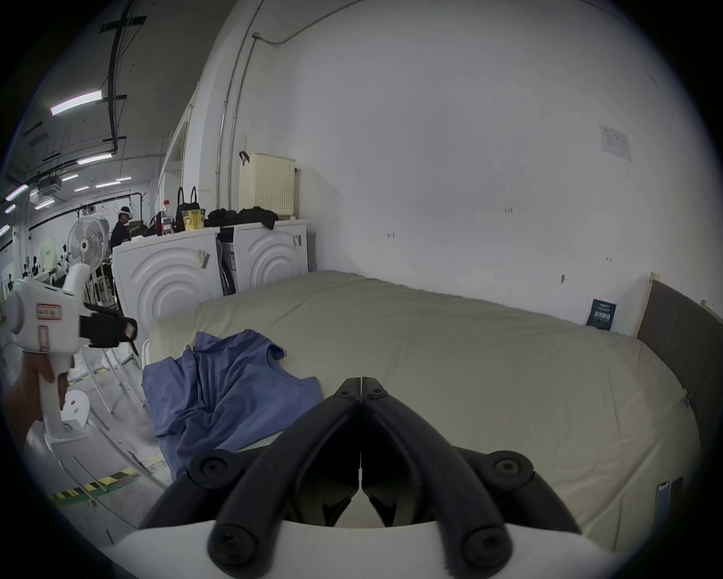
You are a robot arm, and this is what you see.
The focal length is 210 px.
What's the distance to the spot at column 329, row 131 from the camera position in inches?
approx. 50.4 in
What's the camera's distance to the spot at column 258, row 202 in inches?
approx. 50.0 in
What's the camera's distance to the spot at column 201, row 218 in inches?
approx. 33.3 in
I need to know which is nearer the camera, the spot at column 334, row 158 or the spot at column 278, row 294.
the spot at column 278, row 294
which one closer to camera, the spot at column 469, row 161 or the spot at column 247, row 317?
the spot at column 247, row 317
